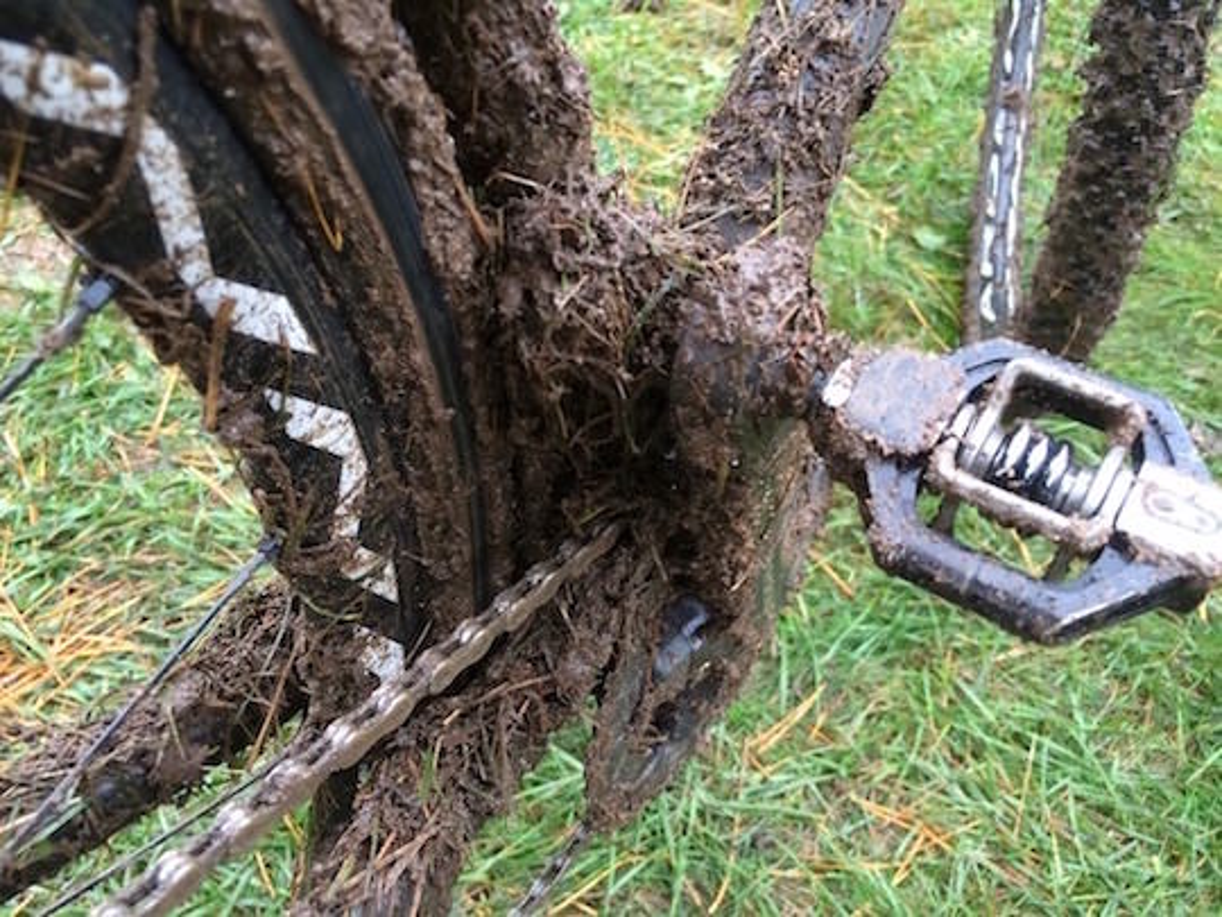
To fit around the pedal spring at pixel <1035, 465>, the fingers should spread 1.4 cm.
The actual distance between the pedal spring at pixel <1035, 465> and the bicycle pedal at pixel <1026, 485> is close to 0.5 cm.
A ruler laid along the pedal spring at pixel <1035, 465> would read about 3.7 cm.
